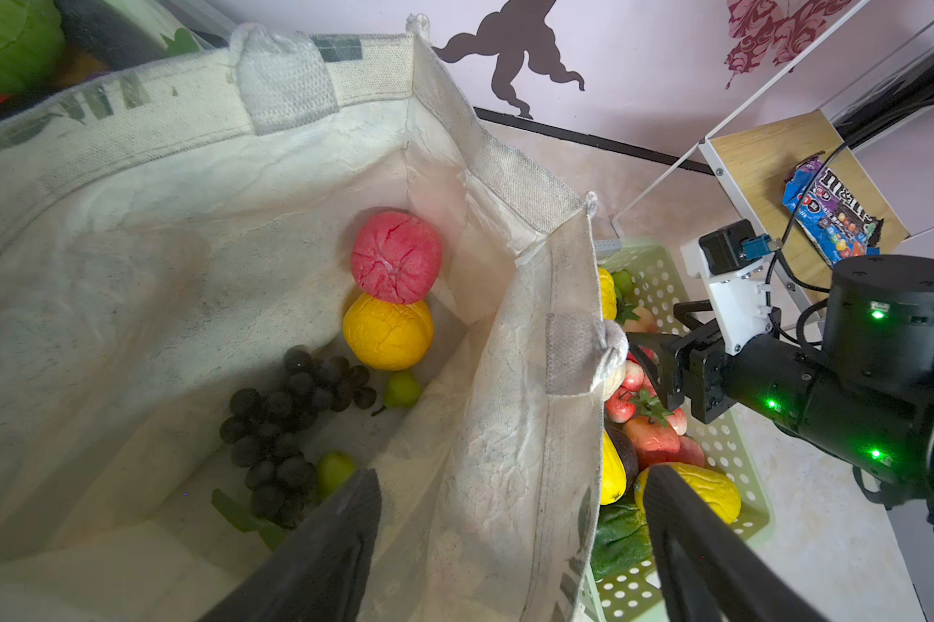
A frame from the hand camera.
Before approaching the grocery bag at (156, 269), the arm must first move sixteen centimetres left and two centimetres up.
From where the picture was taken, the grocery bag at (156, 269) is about seventeen centimetres away.
